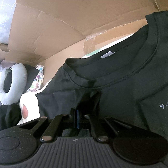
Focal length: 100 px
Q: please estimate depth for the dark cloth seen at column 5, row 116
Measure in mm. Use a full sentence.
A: The distance from the camera to the dark cloth seen at column 5, row 116 is 351 mm.
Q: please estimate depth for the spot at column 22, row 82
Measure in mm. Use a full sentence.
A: The distance from the camera to the spot at column 22, row 82 is 421 mm.
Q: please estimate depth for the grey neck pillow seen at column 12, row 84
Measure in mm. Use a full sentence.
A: The distance from the camera to the grey neck pillow seen at column 12, row 84 is 407 mm.
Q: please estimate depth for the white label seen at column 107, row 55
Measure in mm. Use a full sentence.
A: The distance from the camera to the white label seen at column 107, row 55 is 153 mm.
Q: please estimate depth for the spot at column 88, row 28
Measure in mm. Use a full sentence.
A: The distance from the camera to the spot at column 88, row 28 is 217 mm.
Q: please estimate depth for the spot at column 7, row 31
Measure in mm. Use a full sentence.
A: The distance from the camera to the spot at column 7, row 31 is 262 mm.
